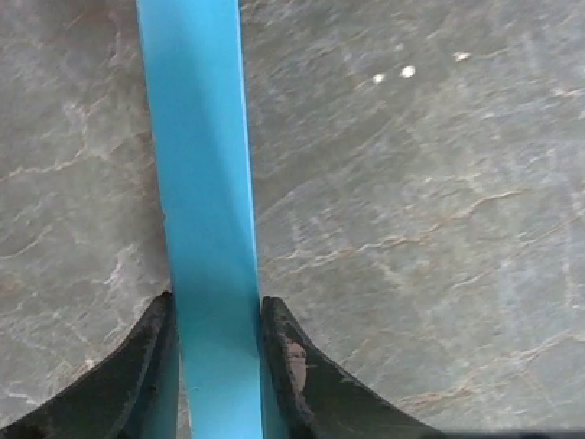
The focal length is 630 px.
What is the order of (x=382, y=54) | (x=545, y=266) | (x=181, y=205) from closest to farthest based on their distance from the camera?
1. (x=181, y=205)
2. (x=382, y=54)
3. (x=545, y=266)

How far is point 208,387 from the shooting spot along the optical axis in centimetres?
14.9

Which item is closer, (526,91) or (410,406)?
(526,91)

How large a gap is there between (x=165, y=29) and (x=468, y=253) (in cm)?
10.5

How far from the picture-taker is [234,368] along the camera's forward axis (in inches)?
5.84

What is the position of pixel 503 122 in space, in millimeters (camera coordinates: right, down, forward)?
(54, -25, 169)

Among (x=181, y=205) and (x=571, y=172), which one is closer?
(x=181, y=205)

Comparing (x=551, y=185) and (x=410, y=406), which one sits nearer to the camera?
(x=551, y=185)

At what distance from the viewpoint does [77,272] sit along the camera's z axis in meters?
0.171

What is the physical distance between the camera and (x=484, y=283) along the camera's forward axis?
0.604ft

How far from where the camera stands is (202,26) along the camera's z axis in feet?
0.403

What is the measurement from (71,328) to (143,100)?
71mm

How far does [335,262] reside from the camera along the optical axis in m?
0.178

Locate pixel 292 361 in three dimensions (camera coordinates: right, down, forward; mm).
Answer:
(0, 23, 100)

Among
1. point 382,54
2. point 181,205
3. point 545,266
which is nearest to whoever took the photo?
point 181,205

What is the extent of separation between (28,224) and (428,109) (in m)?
0.111

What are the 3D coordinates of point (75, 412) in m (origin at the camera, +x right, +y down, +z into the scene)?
(-0.028, 0.025, 0.078)

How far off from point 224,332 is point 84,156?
6.0cm

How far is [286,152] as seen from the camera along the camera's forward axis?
0.166 meters

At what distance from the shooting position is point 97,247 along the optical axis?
169mm

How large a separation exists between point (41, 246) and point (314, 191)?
0.252 ft

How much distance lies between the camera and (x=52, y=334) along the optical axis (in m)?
0.177

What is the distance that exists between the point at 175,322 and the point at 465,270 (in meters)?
0.095
